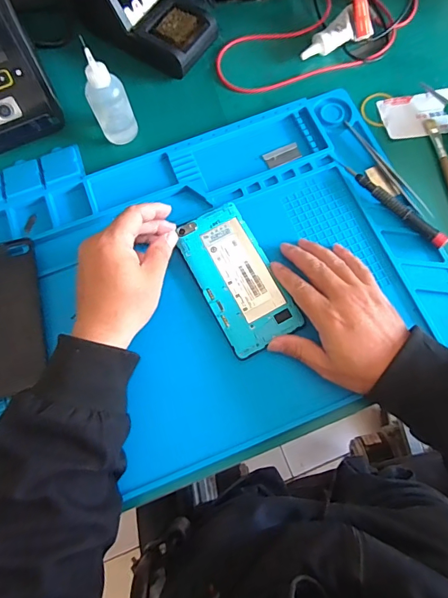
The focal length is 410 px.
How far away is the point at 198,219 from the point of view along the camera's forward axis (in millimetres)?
400

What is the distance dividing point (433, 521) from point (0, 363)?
1.656 feet

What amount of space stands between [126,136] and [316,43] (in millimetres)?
235

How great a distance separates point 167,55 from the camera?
0.436 meters

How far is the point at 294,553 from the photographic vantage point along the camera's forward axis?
0.409 meters

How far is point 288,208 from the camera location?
1.350 feet

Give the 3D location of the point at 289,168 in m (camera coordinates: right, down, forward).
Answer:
(0.069, -0.137, 0.422)

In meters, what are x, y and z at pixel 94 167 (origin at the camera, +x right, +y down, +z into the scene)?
(-0.137, -0.140, 0.437)

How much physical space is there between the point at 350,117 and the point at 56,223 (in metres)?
0.326

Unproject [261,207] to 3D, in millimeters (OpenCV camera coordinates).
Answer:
(38, -92, 409)

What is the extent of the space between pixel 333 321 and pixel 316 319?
0.050 feet

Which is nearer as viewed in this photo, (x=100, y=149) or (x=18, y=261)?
(x=18, y=261)

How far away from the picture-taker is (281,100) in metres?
0.447

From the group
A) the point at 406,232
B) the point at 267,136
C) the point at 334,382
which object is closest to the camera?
the point at 334,382

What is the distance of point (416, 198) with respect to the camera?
0.399 metres

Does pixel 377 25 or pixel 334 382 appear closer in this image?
pixel 334 382

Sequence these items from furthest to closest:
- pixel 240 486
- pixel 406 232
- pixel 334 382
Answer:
pixel 240 486, pixel 406 232, pixel 334 382

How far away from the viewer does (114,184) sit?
16.72 inches

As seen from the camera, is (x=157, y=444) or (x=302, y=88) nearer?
(x=157, y=444)

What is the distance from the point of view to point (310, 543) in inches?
16.22

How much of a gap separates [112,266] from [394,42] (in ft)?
1.371

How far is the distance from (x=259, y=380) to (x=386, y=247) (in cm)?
17.6

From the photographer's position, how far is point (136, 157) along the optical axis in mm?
434
